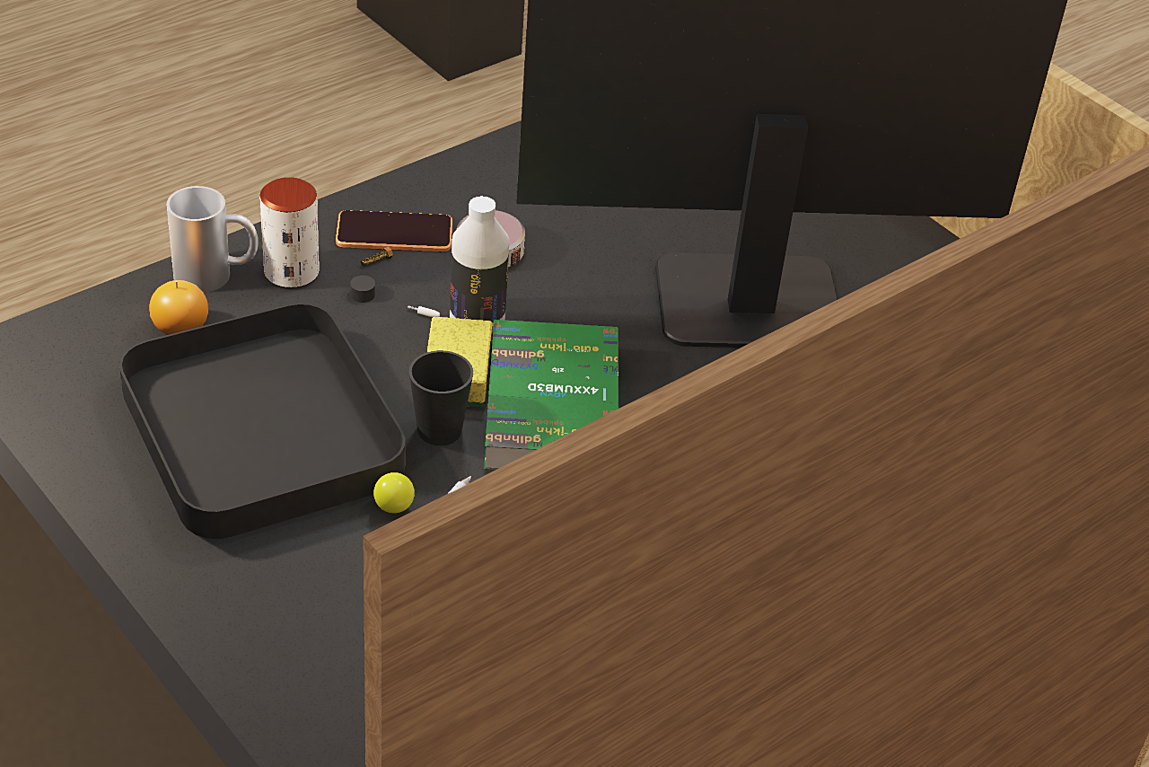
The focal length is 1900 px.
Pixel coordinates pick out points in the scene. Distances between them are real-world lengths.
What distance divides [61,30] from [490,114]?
0.99 m

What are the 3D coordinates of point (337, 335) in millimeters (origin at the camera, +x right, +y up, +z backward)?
(-273, 55, -2188)

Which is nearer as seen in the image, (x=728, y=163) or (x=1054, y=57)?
(x=728, y=163)

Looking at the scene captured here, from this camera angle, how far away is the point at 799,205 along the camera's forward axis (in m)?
2.22

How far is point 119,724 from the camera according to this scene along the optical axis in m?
1.66

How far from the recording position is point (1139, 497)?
1.99 metres

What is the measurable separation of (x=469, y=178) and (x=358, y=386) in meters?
0.43

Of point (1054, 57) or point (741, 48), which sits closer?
point (741, 48)

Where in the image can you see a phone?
[394,231]

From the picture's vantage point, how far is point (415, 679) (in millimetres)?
1288

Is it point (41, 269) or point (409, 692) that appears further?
point (41, 269)

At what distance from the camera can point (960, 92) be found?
2.12 metres

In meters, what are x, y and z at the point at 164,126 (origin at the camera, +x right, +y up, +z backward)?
(-0.864, 0.542, -4.012)

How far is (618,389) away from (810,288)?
334 mm

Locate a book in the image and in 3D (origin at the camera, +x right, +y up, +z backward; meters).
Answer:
(547, 384), at (-0.031, -0.002, -2.138)

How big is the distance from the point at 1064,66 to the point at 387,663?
3.54m

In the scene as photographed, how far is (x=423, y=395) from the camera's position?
2.05m

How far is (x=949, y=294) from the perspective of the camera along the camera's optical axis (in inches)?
57.45

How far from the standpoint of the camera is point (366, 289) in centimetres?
226.7
